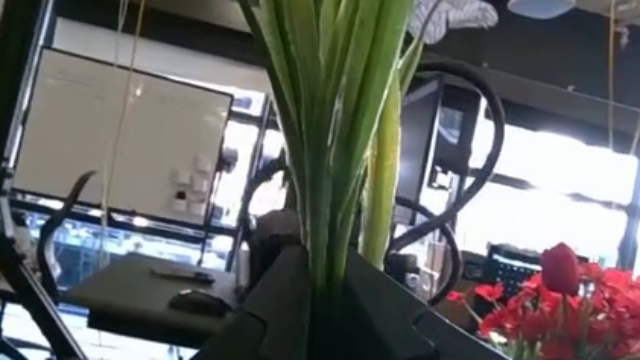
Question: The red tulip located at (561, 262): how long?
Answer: 49 millimetres

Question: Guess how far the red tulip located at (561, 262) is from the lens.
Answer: 466 millimetres

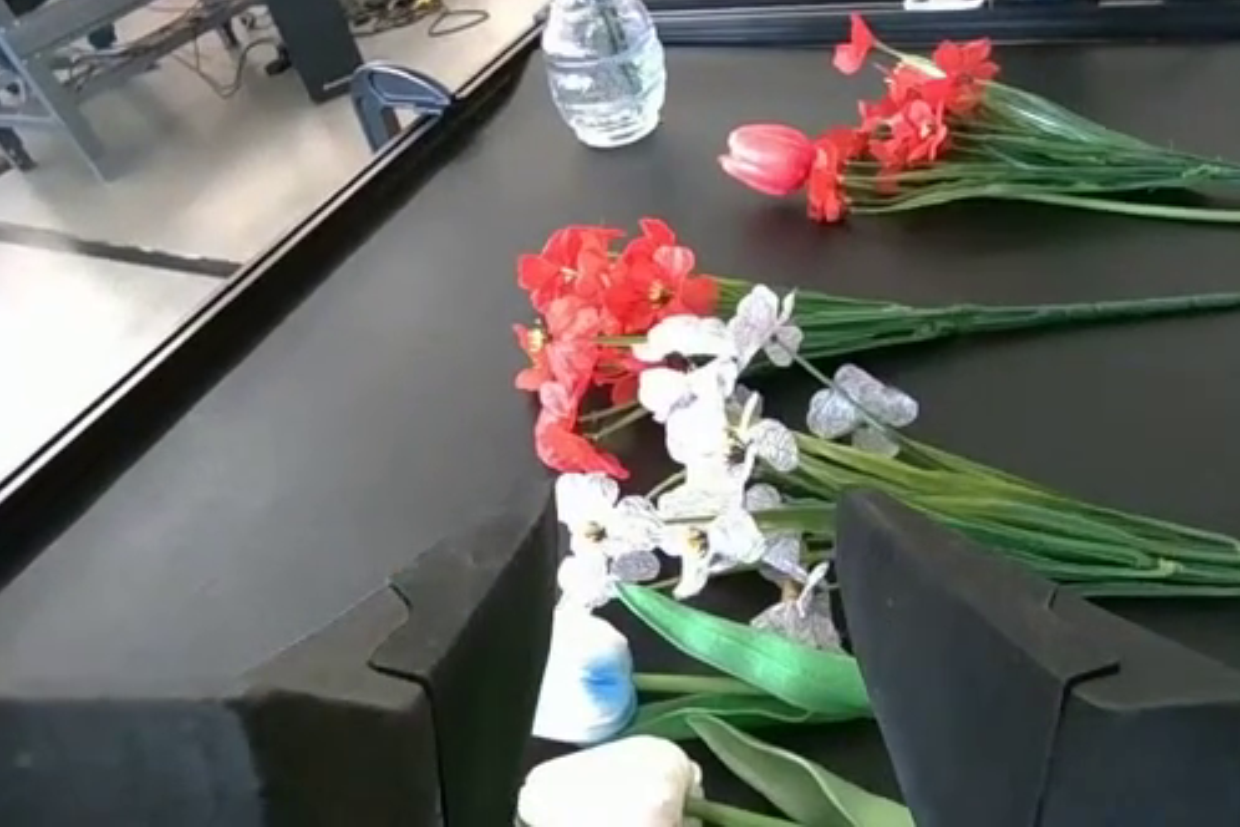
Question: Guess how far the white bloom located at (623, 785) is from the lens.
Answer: 193 millimetres

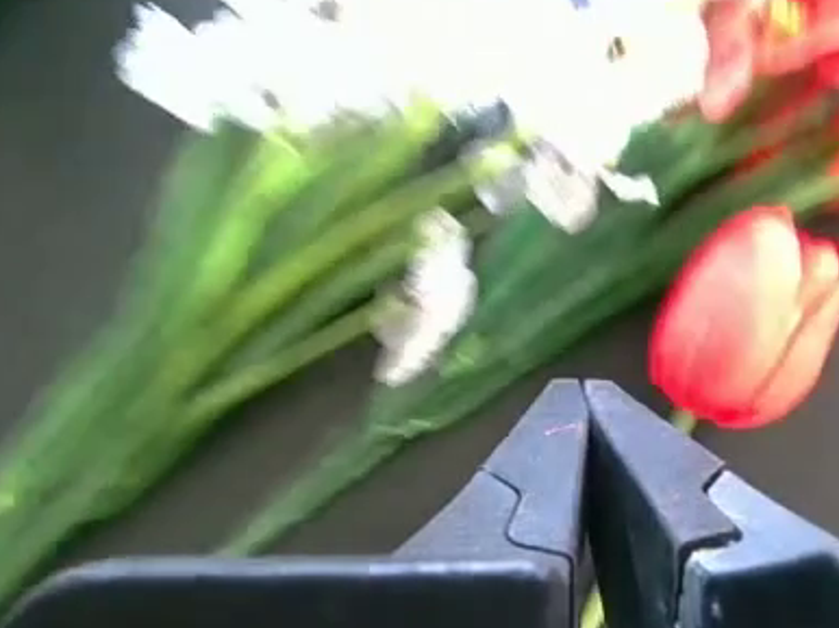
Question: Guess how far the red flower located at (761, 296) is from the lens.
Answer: 133 millimetres

